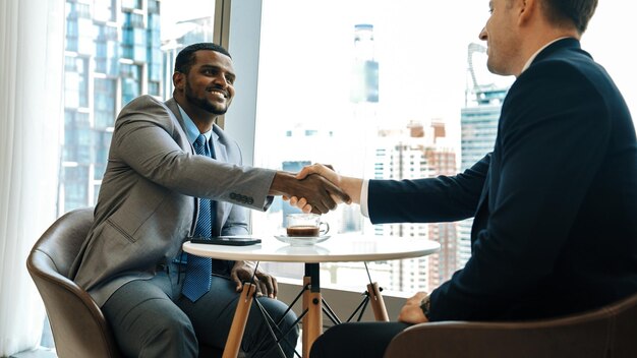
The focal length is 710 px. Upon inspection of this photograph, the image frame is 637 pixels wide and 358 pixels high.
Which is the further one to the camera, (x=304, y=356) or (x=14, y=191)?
(x=14, y=191)

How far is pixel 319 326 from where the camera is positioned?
6.60ft

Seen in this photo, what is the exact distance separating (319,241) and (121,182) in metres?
0.74

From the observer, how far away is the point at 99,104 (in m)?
3.88

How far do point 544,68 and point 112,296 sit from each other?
146 cm

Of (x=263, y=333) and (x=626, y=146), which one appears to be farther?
(x=263, y=333)

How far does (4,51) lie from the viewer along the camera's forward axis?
359 cm

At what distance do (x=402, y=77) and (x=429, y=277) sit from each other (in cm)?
90

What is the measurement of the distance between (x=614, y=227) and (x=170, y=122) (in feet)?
5.16

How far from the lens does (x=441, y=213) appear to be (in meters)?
2.22

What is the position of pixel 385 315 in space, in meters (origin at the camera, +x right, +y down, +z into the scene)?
(0.21, 0.43, 2.21)

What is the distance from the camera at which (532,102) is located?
1.43 meters

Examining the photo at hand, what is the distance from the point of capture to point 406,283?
3260 millimetres

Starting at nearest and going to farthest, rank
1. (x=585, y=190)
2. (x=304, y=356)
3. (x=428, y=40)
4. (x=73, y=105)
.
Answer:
(x=585, y=190)
(x=304, y=356)
(x=428, y=40)
(x=73, y=105)

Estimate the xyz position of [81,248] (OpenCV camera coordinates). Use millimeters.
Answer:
(-786, 232, 2365)

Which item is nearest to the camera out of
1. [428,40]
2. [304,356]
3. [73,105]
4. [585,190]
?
[585,190]

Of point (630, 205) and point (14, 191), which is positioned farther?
point (14, 191)

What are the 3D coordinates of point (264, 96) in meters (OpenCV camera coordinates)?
(-0.28, -0.43, 3.71)

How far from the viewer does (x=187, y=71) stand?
2.74 metres

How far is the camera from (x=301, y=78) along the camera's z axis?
3.56m

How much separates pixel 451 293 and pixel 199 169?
1.07 m

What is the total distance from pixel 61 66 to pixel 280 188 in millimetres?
1905

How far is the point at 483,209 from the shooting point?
1656 millimetres
